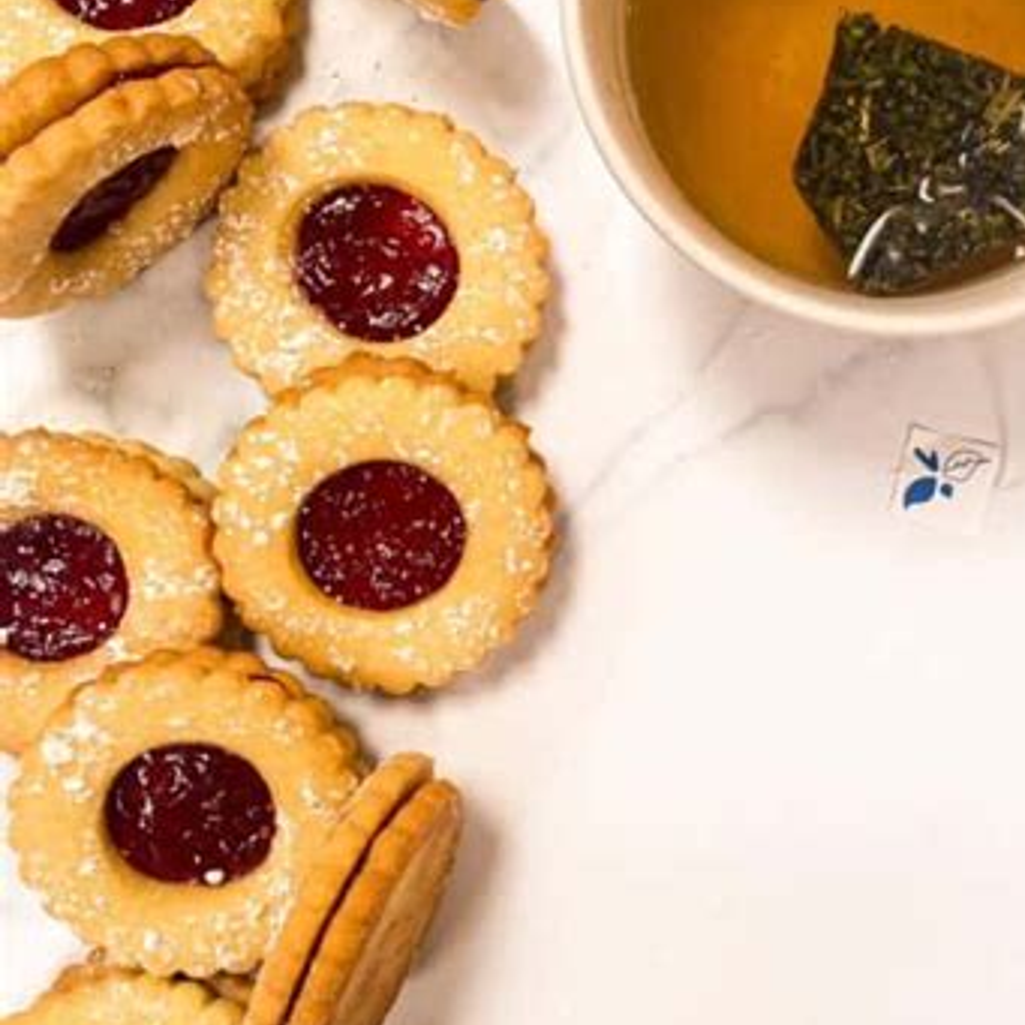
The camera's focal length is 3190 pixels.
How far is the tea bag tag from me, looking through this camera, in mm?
569 millimeters.
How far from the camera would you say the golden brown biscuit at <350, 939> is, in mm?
506 millimeters.
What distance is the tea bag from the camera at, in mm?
510 millimeters.
